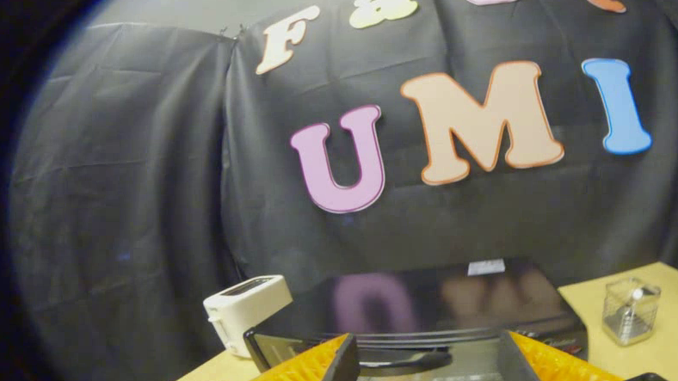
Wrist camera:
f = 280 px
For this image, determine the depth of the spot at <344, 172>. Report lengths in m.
0.766 m

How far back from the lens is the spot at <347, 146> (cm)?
76.1 cm

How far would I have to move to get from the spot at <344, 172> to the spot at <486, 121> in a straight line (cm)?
39.3 cm

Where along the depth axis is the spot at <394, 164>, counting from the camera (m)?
0.691 m

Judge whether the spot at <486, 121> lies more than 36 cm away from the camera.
Yep

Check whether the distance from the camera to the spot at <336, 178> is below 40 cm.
Nope

